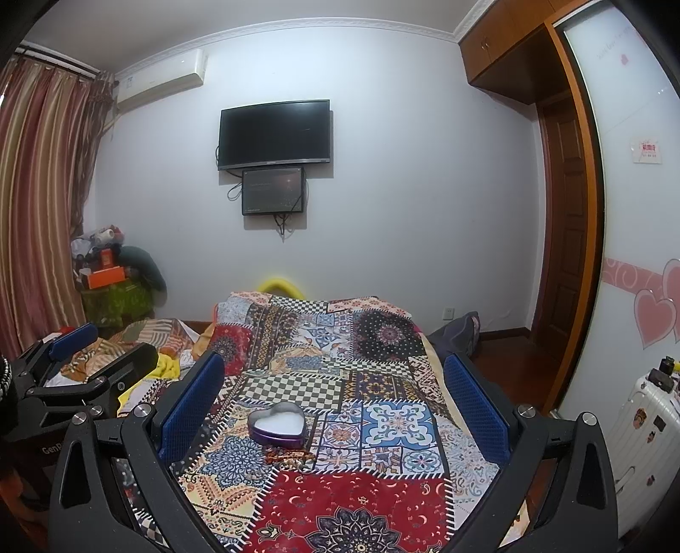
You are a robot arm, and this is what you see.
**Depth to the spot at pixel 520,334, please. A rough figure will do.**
About 184 cm.

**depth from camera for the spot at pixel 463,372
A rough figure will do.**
About 9 cm.

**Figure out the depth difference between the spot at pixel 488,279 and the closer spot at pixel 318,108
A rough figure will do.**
About 35 cm.

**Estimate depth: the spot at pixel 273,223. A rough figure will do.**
About 164 cm.

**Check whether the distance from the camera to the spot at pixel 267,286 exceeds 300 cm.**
No.

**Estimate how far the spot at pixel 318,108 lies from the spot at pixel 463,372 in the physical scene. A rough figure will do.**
About 173 cm.

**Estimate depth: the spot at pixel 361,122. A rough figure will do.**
About 148 cm.

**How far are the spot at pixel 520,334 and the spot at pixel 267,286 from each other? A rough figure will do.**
About 214 cm.

